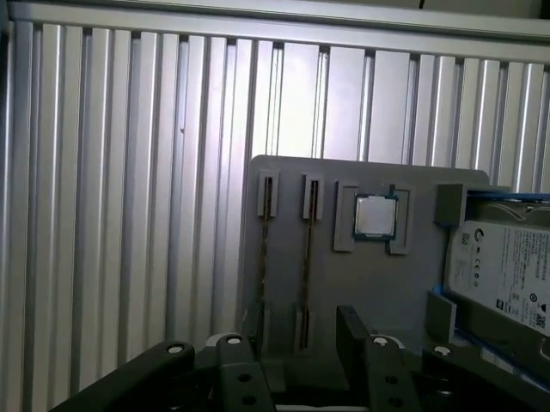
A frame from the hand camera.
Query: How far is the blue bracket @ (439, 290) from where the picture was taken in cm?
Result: about 29.0 cm
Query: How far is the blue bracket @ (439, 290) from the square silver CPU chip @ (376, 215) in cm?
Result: about 8.9 cm
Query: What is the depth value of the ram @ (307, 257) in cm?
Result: about 28.3 cm
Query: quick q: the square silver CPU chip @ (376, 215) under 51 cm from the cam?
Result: yes
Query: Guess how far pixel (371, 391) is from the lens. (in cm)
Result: about 8.2 cm
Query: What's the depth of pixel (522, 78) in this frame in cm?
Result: about 29.5 cm
